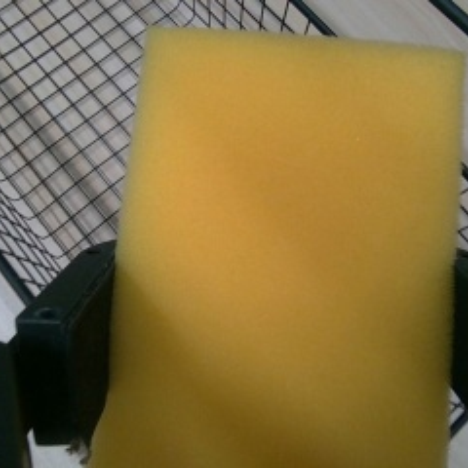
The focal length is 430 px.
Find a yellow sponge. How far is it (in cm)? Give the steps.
Location: (285, 254)
Edge pixels: (117, 247), (450, 261)
Apparent size = sqrt((450 - 117)^2 + (261 - 247)^2) = 333 px
Actual size ≈ 6.6 cm
Depth = focal length * actual size / apparent size = 430 * 6.6 / 333 = 8.5 cm
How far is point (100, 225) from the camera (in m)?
0.220
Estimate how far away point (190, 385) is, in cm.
8.2
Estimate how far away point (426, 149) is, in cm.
8.3
